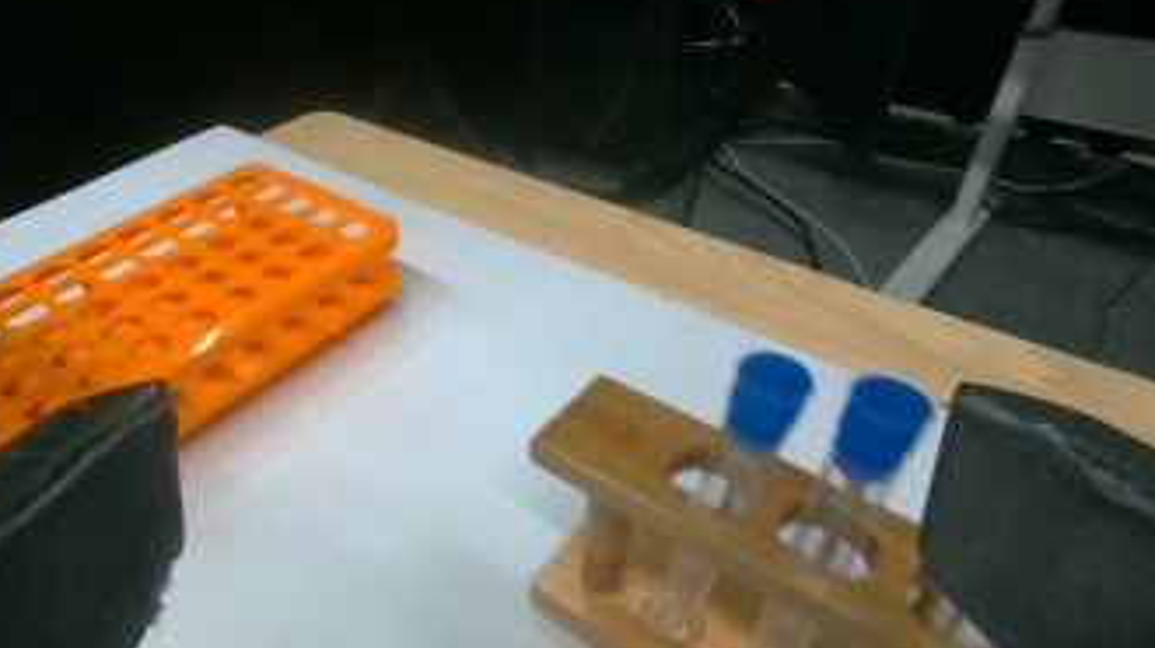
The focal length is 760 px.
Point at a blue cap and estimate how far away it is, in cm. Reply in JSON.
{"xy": [768, 394], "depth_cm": 16.0}
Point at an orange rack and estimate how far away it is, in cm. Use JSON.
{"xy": [211, 288], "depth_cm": 34.2}
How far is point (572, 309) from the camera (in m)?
0.391
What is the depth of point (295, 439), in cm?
33.4
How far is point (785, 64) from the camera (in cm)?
191.3
